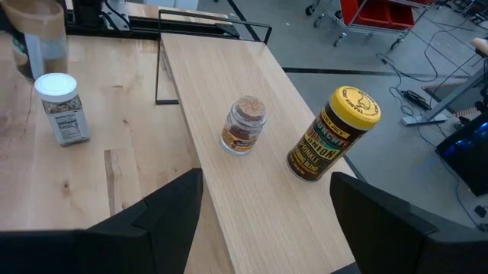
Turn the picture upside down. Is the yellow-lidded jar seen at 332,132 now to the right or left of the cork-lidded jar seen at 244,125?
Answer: Left.
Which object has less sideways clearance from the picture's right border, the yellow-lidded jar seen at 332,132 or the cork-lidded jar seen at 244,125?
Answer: The yellow-lidded jar.
